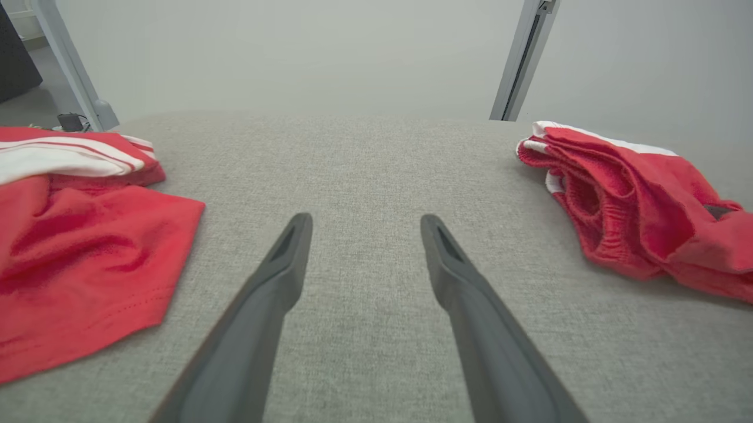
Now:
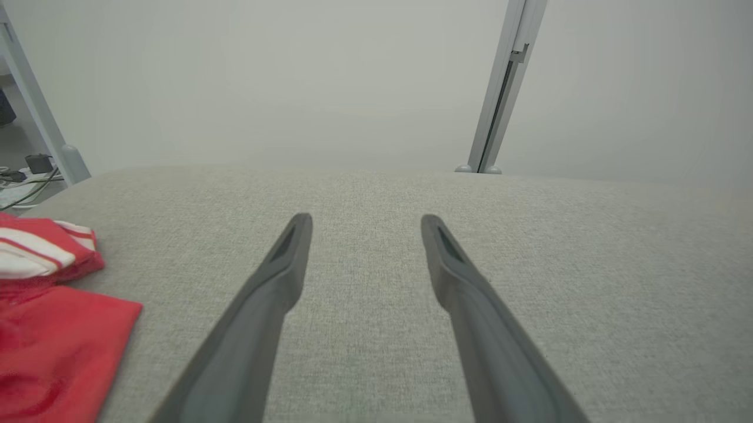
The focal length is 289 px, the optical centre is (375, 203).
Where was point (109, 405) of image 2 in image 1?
[187, 271]
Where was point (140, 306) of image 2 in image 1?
[203, 205]
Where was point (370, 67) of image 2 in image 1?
[394, 18]
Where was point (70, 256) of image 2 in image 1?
[140, 162]
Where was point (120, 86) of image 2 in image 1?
[149, 39]
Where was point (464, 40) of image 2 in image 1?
out of view
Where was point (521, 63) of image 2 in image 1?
[549, 14]
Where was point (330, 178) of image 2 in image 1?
[359, 118]
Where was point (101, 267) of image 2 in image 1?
[162, 178]
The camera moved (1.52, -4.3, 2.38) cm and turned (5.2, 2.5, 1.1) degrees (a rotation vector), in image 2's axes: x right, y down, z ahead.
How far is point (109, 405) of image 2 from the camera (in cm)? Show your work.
Match in image 1: (187, 271)
Lens distortion: too large to triangulate
Depth by eye ≈ 13.4 cm
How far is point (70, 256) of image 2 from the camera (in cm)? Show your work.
Match in image 1: (140, 162)
Lens distortion: too large to triangulate
Depth by eye ≈ 17.7 cm
